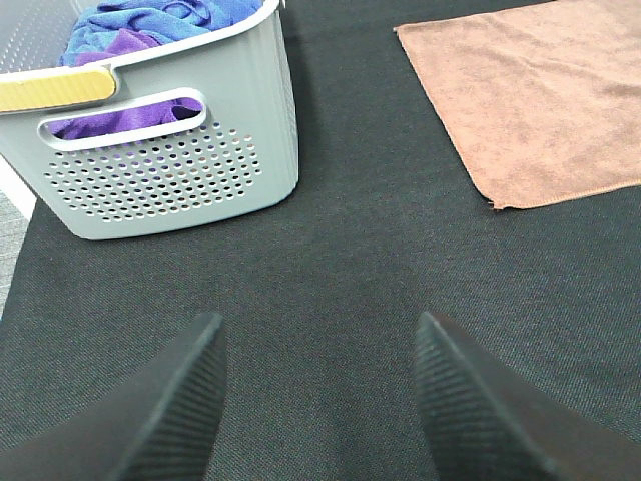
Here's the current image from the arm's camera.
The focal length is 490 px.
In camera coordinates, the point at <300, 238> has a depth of 45 centimeters.
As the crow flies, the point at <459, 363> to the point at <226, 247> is 38 centimeters.
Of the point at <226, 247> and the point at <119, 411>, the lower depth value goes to the point at <119, 411>.
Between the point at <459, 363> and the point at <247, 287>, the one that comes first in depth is the point at <459, 363>.
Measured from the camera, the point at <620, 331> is 37 centimeters away.
